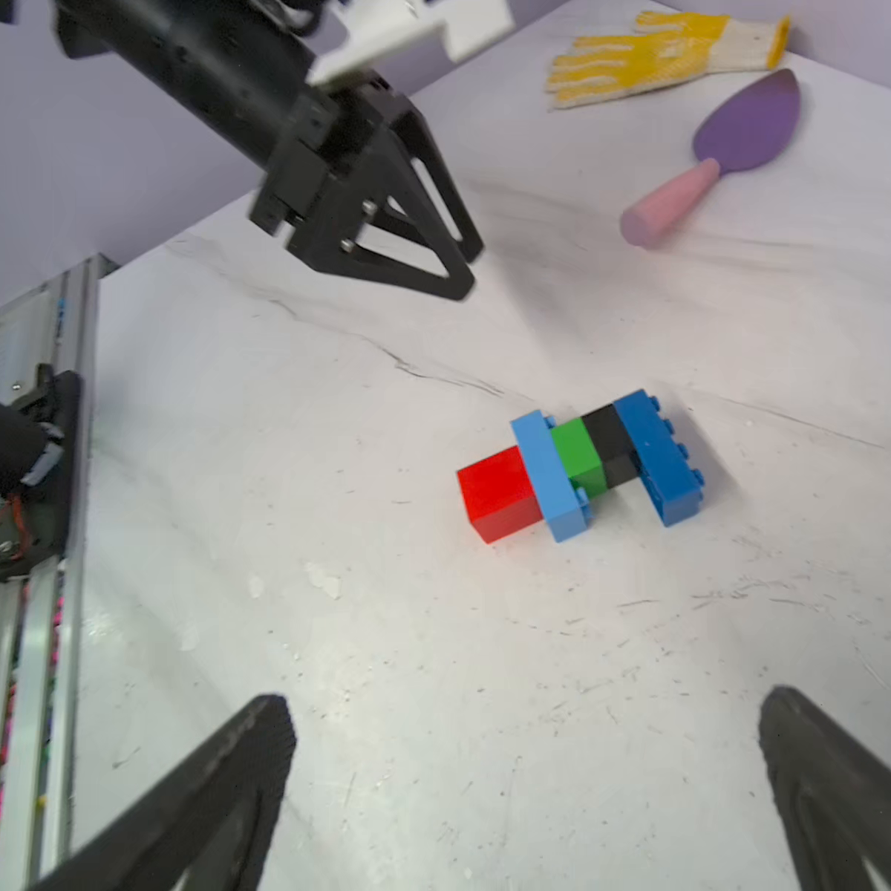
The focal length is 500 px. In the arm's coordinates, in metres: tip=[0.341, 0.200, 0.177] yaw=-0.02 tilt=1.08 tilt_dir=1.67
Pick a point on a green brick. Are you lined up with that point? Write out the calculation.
Green brick: pixel (569, 434)
Spot straight below the gripper: (602, 769)
Gap right in the picture ≈ -0.003 m
Gap up in the picture ≈ 0.151 m
Picture right, in the arm's axes = (cos(yaw), sin(yaw)) = (cos(-0.02), sin(-0.02)) = (1.000, -0.020)
Picture up, in the arm's axes = (-sin(yaw), cos(yaw)) = (0.020, 1.000)
Move = gap right * picture right + gap up * picture up = -0.003 * (1.000, -0.020) + 0.151 * (0.020, 1.000) = (0.000, 0.151) m
Goal = tip + move = (0.341, 0.200) + (0.000, 0.151) = (0.341, 0.351) m
Length of the move = sqrt(0.000^2 + 0.151^2) = 0.151 m
Lined up (within 0.02 m)? 0.151 >= 0.02, so no
